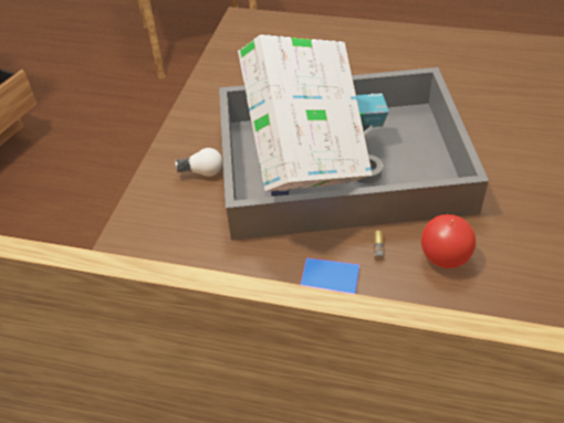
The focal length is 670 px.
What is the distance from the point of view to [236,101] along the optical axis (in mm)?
1212

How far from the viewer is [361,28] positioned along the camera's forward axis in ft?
4.772

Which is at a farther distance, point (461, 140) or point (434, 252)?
point (461, 140)

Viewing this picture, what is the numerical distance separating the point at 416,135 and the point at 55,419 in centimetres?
75.9

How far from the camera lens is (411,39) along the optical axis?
141.6 cm

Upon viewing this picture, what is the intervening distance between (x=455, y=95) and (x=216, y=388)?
2.825ft

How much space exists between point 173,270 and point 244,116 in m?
0.755

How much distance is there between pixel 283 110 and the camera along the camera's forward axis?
942 mm

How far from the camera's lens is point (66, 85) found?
255.1cm

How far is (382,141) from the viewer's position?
3.906 feet

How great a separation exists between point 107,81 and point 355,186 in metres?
1.705

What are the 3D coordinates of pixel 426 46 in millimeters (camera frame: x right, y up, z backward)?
(303, 345, -1394)

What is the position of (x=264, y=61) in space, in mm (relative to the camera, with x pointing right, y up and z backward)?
(-24, 212, -941)

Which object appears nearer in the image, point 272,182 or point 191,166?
point 272,182

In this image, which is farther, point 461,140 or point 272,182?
point 461,140

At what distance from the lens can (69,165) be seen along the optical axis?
2.240 meters

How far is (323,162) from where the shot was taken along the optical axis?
967 mm

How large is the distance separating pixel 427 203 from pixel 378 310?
22.79 inches

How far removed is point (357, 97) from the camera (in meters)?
1.137

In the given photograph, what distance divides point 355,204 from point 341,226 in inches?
2.05

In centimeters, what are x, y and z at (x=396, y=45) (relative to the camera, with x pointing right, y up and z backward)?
(24.1, 34.9, -140.2)
